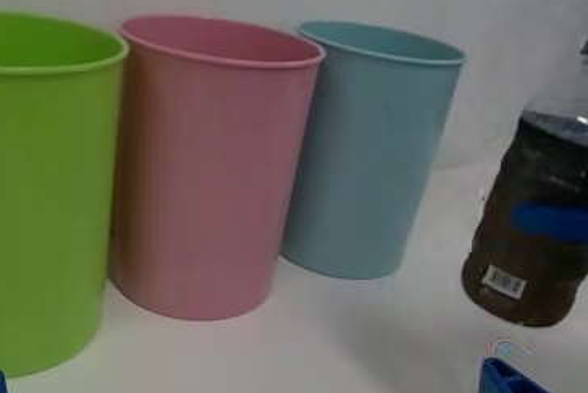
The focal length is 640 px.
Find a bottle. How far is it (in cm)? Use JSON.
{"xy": [587, 138], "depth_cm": 32.5}
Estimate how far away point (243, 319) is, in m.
0.531
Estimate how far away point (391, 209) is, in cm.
60.7
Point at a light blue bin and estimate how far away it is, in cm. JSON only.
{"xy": [377, 120], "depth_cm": 56.0}
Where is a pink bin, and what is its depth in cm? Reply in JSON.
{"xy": [210, 141], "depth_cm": 45.3}
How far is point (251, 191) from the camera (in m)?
0.483
